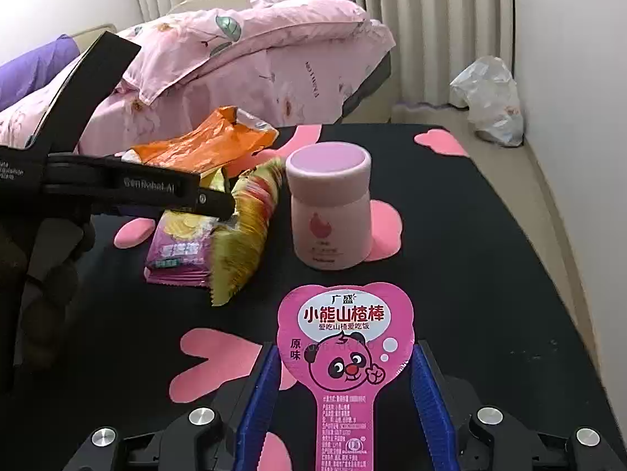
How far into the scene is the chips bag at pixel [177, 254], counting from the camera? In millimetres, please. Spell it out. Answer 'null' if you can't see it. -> Two hundred fourteen millimetres.
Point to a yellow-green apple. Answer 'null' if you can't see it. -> null
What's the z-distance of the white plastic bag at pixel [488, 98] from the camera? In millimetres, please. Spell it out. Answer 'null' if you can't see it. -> One thousand three hundred eighty-five millimetres.
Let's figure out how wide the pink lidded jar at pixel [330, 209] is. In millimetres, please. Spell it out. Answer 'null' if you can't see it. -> Forty-seven millimetres.
